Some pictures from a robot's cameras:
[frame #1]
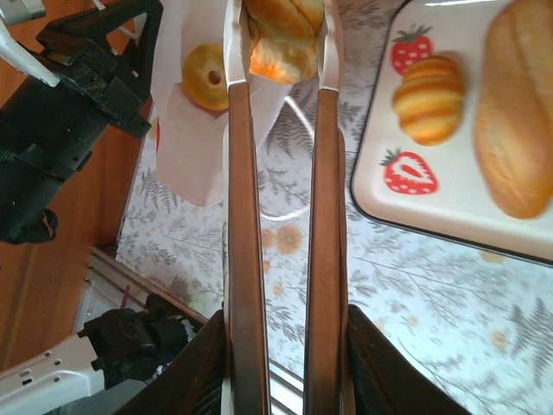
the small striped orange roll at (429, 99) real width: 0.067 metres
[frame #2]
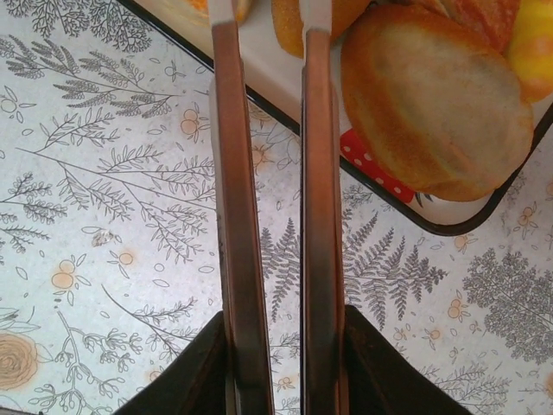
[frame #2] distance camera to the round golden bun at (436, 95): 0.185 metres
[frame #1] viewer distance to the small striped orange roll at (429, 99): 0.323 metres
